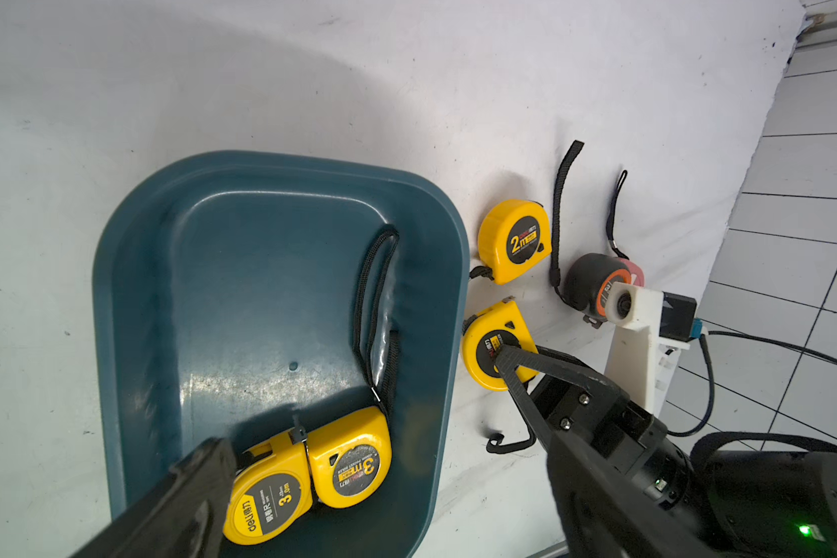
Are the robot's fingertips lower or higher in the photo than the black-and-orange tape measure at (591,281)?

Lower

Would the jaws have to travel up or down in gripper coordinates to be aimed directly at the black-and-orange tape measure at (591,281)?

Down

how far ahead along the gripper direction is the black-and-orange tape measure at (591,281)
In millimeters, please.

201 mm

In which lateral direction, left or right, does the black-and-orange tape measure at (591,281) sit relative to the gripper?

Right

